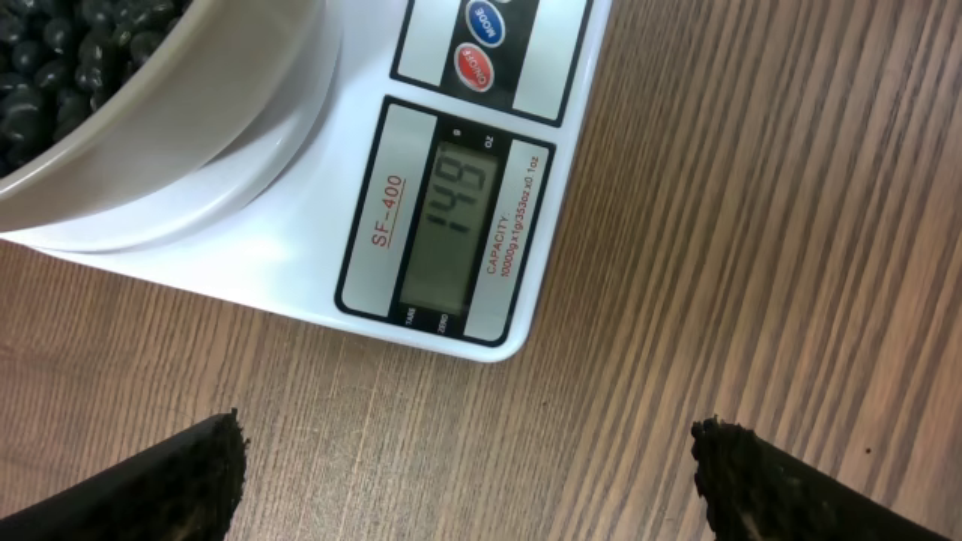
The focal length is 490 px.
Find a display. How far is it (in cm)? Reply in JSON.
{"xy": [462, 181], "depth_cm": 15.3}
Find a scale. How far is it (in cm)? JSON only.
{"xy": [363, 224], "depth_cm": 15.0}
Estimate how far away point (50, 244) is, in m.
0.139
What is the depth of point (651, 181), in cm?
17.1
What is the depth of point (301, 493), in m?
0.175
